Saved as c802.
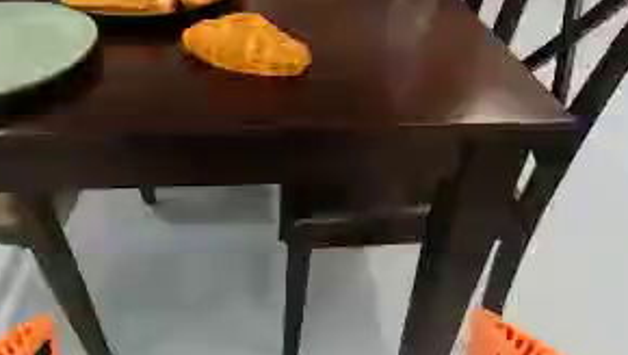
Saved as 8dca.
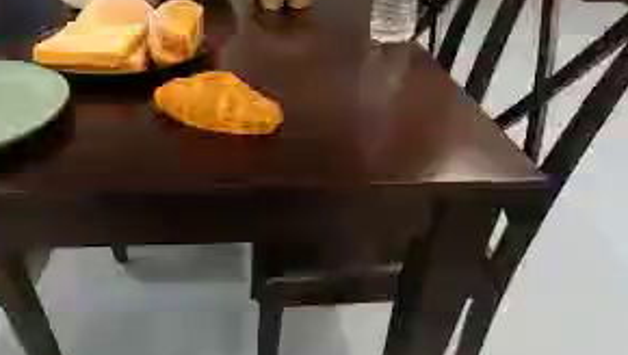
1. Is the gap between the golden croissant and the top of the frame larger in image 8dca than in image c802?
yes
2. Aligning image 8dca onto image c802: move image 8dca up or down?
up
